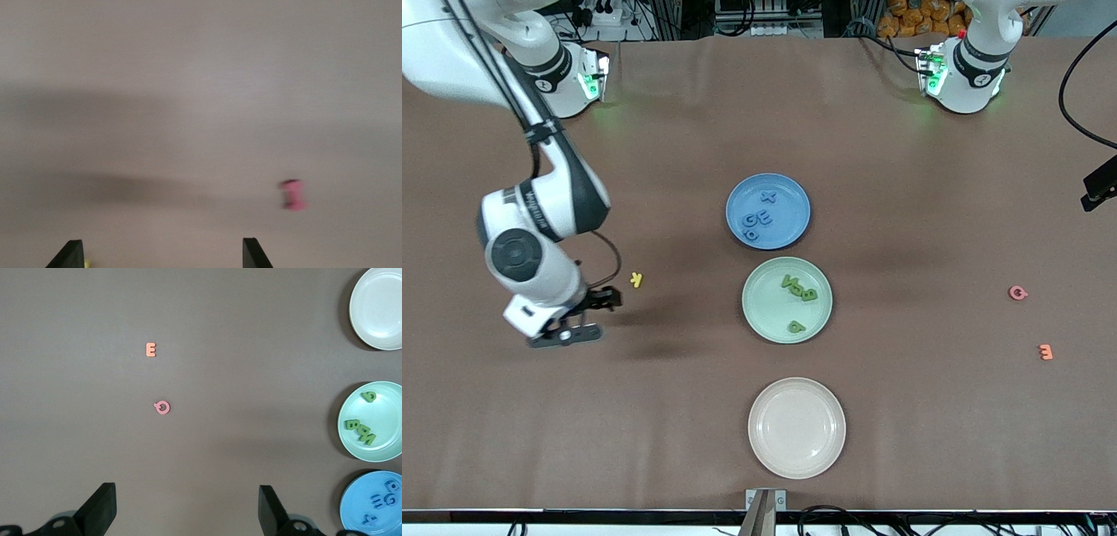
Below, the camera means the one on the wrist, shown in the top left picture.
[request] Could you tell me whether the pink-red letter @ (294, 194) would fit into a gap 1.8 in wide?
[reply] Yes.
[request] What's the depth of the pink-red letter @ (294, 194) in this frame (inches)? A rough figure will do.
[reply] 11 in.
